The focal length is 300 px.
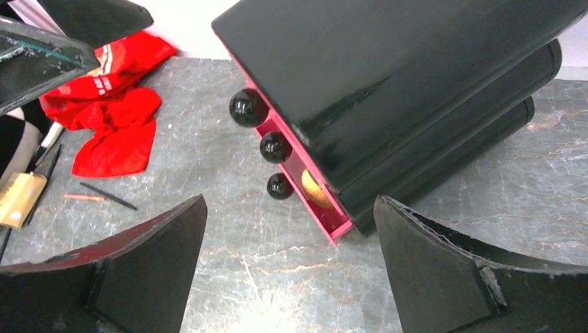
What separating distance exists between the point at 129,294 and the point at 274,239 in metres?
0.269

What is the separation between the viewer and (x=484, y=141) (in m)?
0.258

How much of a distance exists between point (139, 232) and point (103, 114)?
51.0cm

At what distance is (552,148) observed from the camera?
284mm

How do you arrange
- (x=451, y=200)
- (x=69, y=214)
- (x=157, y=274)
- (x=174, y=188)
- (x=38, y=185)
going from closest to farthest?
(x=157, y=274), (x=451, y=200), (x=174, y=188), (x=69, y=214), (x=38, y=185)

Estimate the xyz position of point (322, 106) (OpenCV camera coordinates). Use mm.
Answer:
(17, -34, 167)

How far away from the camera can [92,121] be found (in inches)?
20.12

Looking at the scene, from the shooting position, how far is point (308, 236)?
12.98 inches

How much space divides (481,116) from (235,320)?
29.7 centimetres

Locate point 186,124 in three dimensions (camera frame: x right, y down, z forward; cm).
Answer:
(-17.2, -7.0, 48.8)

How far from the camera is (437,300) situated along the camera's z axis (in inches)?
3.36

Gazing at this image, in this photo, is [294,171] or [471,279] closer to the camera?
[471,279]

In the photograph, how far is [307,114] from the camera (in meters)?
0.168

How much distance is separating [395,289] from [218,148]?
0.359m

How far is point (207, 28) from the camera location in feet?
1.707

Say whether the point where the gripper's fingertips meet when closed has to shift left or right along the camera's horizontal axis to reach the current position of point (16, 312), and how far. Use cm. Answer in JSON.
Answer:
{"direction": "left", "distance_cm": 4.6}

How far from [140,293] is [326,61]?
15.4 centimetres

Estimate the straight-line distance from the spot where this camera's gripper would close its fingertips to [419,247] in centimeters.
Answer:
6.8

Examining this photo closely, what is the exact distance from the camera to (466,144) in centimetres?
25.3

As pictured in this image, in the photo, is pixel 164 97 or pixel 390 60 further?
pixel 164 97

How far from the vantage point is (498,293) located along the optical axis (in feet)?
0.197

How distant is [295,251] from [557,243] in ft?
0.773

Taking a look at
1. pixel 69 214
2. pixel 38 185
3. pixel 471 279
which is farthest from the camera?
pixel 38 185

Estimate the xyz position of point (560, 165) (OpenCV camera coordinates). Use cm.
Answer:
(24.9, -0.2, 27.5)

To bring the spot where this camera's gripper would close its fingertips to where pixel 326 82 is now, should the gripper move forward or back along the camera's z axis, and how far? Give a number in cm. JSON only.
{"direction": "forward", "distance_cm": 2.5}

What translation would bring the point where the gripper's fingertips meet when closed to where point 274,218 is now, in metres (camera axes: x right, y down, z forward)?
(-0.019, 0.043, 0.205)

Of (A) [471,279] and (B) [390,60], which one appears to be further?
(B) [390,60]
